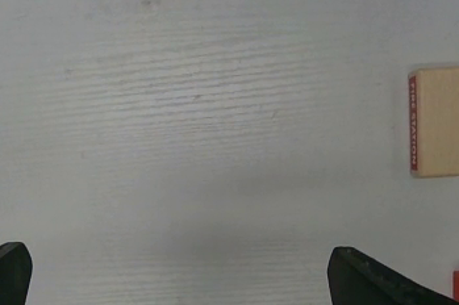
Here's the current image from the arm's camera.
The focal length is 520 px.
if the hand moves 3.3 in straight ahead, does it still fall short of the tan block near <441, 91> Yes.
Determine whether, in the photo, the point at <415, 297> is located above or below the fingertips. Below.
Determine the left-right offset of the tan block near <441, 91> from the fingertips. 0.136 m right.
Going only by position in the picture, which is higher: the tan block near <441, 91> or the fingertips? The tan block near <441, 91>.
